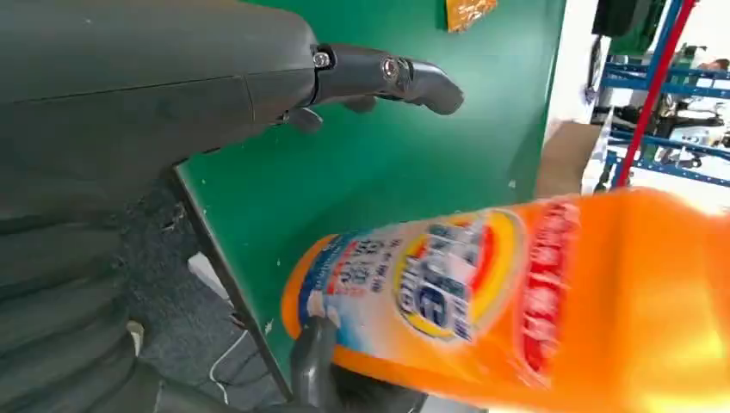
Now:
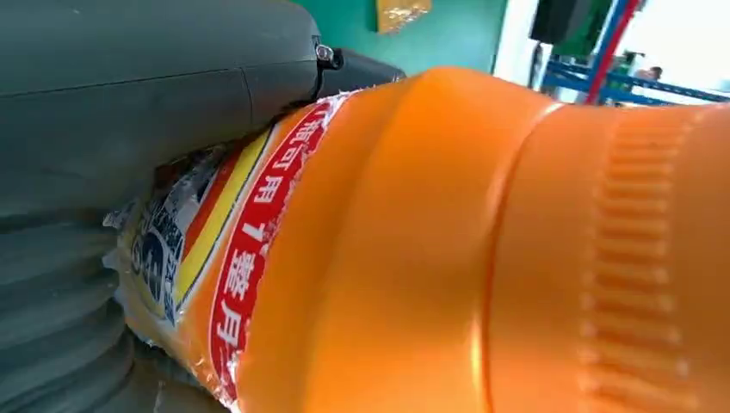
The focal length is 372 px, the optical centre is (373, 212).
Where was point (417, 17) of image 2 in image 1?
[484, 14]
